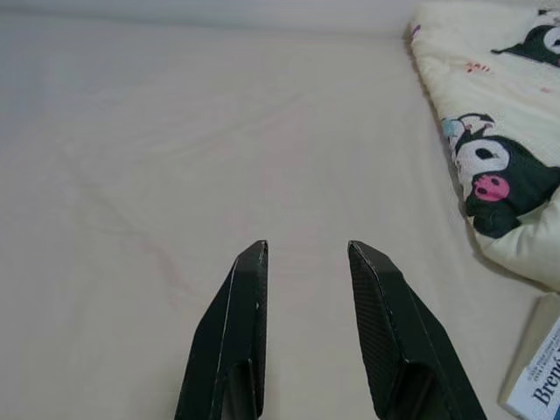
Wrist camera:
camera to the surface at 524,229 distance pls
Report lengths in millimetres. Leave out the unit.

398

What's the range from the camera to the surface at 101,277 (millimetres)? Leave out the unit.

403

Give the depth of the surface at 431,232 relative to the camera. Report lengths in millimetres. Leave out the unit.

464

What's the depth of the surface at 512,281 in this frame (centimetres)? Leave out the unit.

42.2

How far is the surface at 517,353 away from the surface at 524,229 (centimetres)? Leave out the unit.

13.4

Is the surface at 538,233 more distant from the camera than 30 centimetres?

Yep

